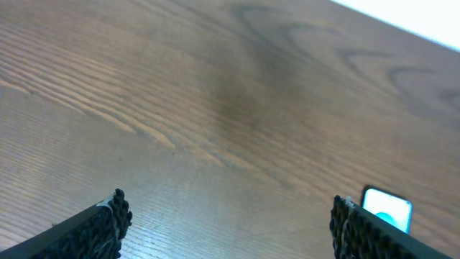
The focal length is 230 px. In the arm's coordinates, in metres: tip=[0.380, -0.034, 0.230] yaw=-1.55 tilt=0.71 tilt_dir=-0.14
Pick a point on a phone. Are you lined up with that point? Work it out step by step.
Phone: pixel (385, 204)
Spot straight below the gripper: (207, 195)
Gap right in the picture ≈ 0.263 m
Gap up in the picture ≈ -0.013 m
Picture right, in the arm's axes = (cos(yaw), sin(yaw)) = (cos(-1.55), sin(-1.55)) = (0.021, -1.000)
Picture up, in the arm's axes = (-sin(yaw), cos(yaw)) = (1.000, 0.021)
Move = gap right × picture right + gap up × picture up = 0.263 × (0.021, -1.000) + (-0.013) × (1.000, 0.021) = (-0.007, -0.263) m
Goal = tip + move = (0.380, -0.034) + (-0.007, -0.263) = (0.373, -0.297) m
Distance to move = √((-0.007)² + (-0.263)²) = 0.263 m
Lined up (within 0.02 m)? 0.263 ≥ 0.02, so no
